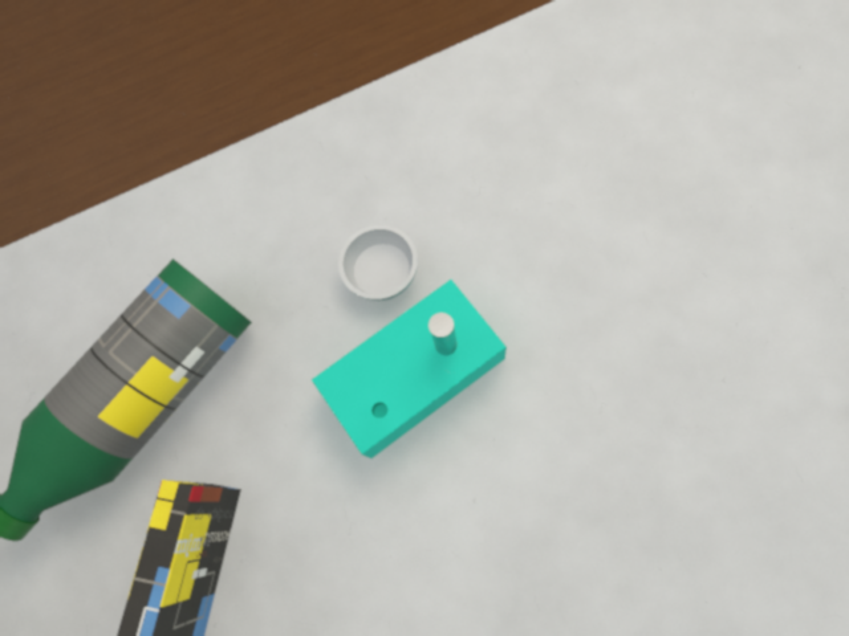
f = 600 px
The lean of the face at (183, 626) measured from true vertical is 0 degrees.
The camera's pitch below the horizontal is 72 degrees.
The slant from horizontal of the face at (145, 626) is 0 degrees.
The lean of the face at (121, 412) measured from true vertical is 45 degrees.
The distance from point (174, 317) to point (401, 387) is 6 inches.
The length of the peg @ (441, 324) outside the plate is 2 inches.
